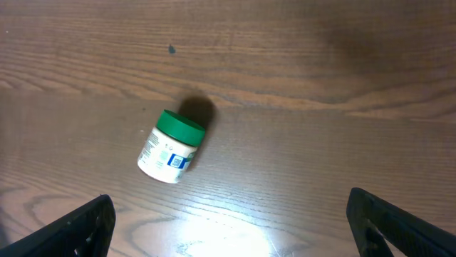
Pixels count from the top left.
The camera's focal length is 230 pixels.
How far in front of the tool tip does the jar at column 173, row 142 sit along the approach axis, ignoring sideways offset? 186 mm
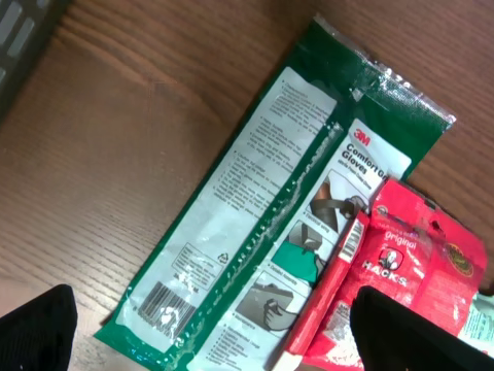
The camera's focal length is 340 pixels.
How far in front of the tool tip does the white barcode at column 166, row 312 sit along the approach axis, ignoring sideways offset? 118 mm
